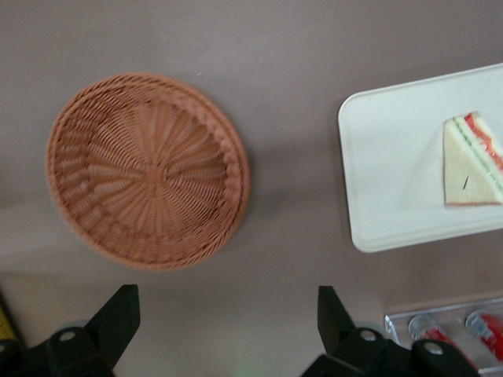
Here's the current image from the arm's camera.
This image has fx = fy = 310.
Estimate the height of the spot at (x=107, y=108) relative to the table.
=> Its height is 0.026 m.
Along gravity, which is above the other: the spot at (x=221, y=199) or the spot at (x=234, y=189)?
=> The spot at (x=234, y=189) is higher.
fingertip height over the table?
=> The tips are 0.339 m up.
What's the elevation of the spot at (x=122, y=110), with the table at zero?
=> It's 0.015 m up.
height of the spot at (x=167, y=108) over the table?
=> It's 0.015 m up.
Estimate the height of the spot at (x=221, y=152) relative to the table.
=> Its height is 0.020 m.
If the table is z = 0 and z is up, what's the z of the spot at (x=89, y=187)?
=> Its height is 0.018 m.
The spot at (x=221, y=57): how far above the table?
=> Its height is 0.000 m.
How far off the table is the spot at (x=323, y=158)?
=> It's 0.000 m up.
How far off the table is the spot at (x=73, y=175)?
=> It's 0.034 m up.
